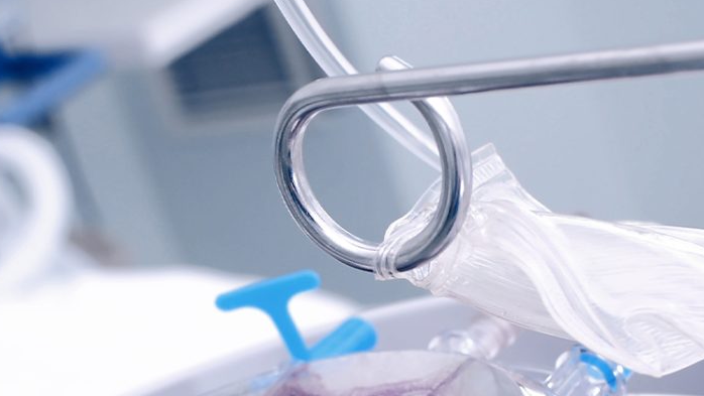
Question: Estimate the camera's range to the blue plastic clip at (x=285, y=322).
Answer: Approx. 47 cm.

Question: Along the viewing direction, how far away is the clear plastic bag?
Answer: Approx. 40 cm.

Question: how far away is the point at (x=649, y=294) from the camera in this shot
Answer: Approx. 40 cm.

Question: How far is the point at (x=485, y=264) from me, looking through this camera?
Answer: Approx. 41 cm.

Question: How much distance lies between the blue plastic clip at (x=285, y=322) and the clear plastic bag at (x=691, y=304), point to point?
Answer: Approx. 9 cm.

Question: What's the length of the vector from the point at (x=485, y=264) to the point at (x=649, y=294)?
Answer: Approx. 3 cm.

